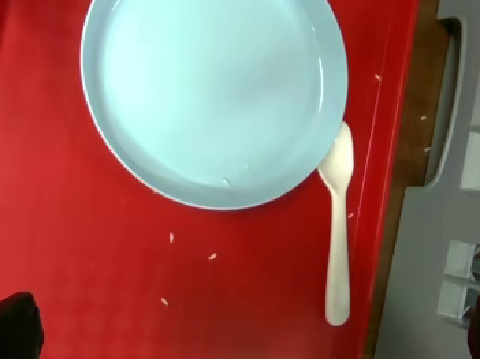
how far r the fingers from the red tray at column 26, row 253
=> Approx. 0.219 meters.
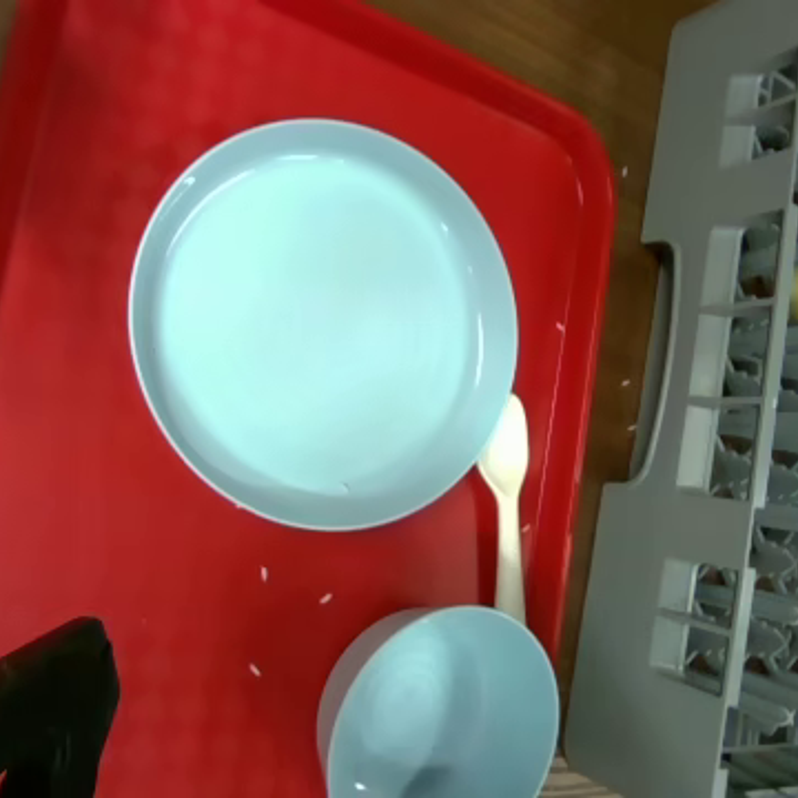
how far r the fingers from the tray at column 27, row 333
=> Approx. 0.260 meters.
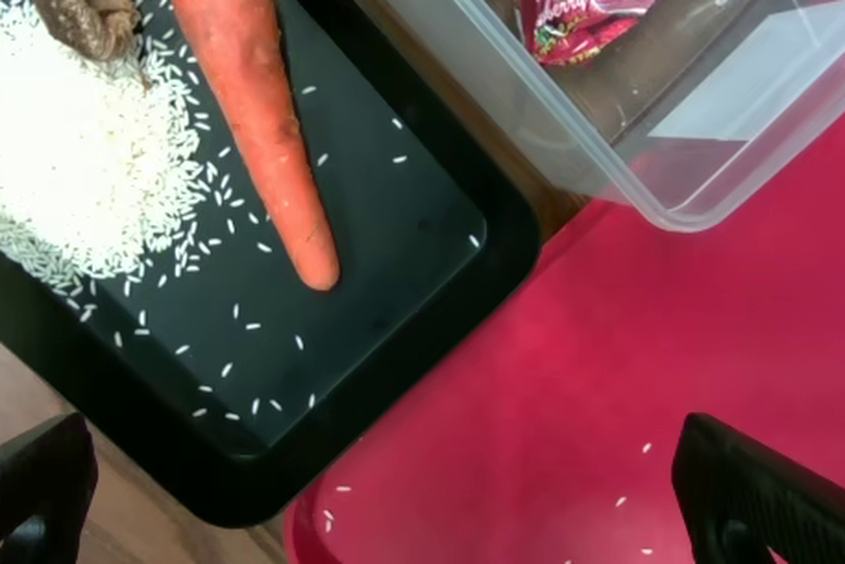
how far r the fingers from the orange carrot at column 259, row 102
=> Approx. 0.175 meters.
